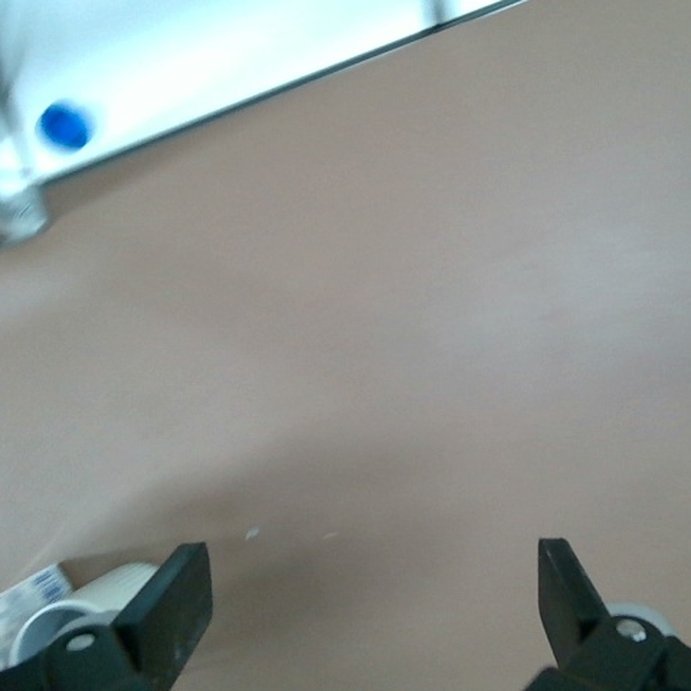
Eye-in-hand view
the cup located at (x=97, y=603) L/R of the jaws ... left
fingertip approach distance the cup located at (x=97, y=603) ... 23.7 centimetres
